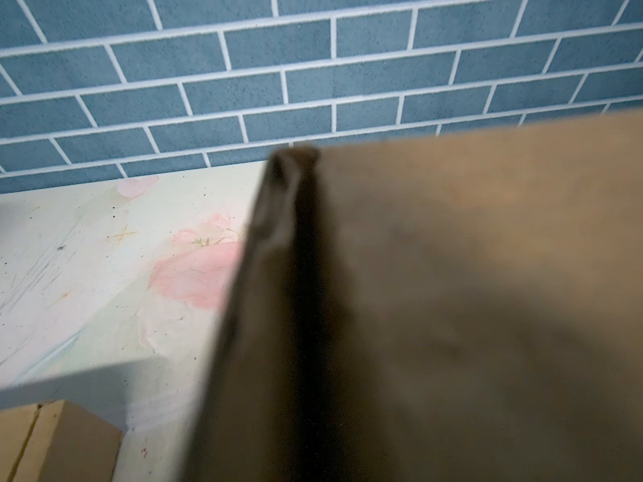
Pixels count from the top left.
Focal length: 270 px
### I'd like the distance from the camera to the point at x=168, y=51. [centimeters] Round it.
32

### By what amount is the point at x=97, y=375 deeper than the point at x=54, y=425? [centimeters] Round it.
7

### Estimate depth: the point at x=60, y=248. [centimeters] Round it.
27

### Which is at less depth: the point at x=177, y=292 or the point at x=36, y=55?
point at x=177, y=292

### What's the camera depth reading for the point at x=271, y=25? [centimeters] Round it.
32

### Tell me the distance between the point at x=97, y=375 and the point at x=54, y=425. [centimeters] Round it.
8

